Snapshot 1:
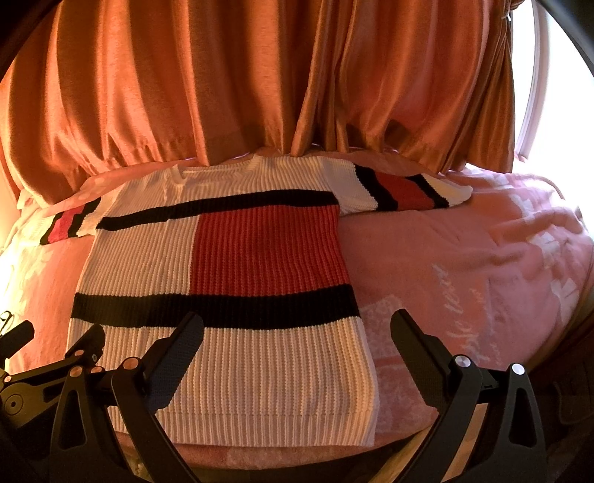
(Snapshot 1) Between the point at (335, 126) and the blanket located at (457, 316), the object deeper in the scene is the point at (335, 126).
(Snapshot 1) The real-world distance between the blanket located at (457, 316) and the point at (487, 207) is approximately 39 cm.
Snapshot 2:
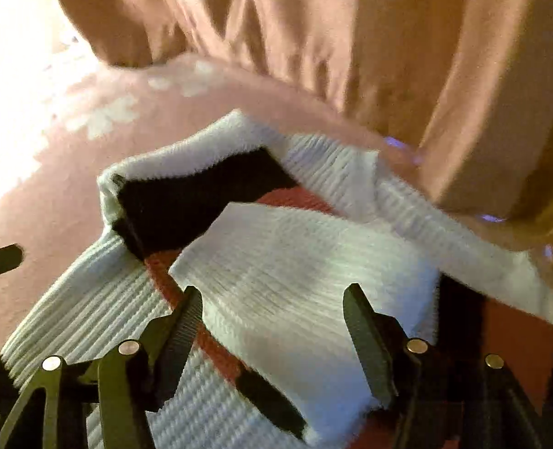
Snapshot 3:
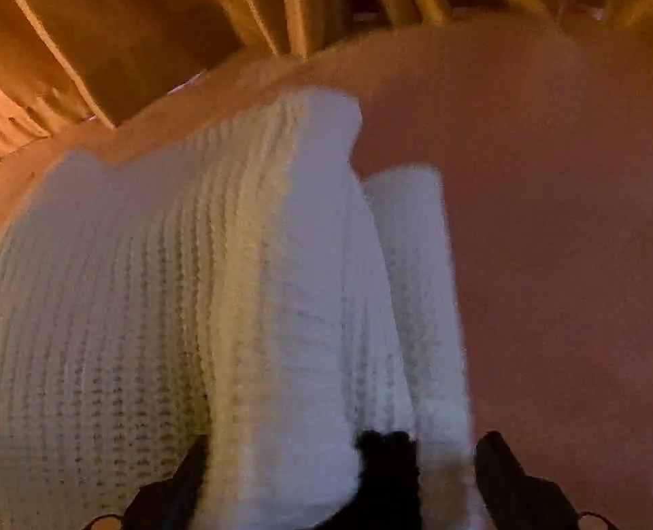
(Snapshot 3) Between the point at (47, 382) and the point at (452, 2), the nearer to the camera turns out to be the point at (47, 382).
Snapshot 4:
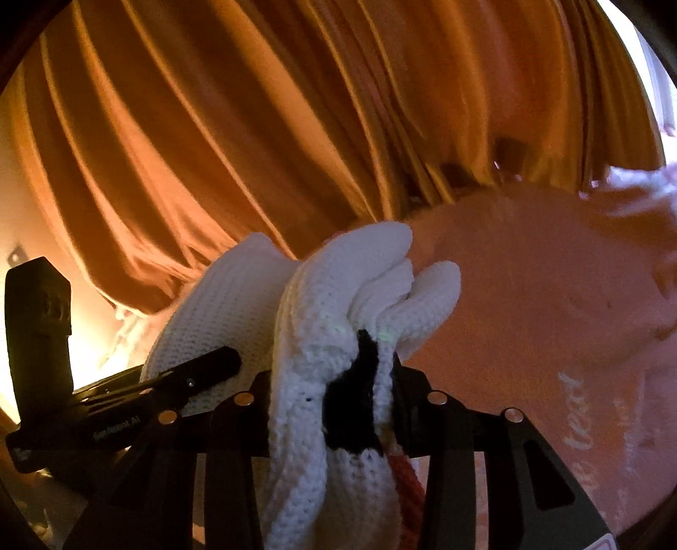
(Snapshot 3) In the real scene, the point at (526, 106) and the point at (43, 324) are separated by 31 cm, point to point.
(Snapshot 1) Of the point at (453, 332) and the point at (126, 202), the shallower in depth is the point at (453, 332).
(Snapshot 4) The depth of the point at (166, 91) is 30 cm.
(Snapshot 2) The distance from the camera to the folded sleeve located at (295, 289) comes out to 16 cm.
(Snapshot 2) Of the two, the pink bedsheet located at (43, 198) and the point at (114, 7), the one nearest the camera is the pink bedsheet located at (43, 198).
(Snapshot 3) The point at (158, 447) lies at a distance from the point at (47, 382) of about 5 cm.
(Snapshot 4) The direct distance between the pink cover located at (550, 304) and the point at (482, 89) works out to 37 cm.
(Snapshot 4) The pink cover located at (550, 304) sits 26 cm from the camera.
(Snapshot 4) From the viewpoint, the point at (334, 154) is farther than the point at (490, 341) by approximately 15 cm.
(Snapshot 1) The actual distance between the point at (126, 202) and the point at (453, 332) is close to 65 cm.
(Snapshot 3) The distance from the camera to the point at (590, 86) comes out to 27 cm.
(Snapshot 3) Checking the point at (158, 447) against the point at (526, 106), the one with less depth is the point at (158, 447).
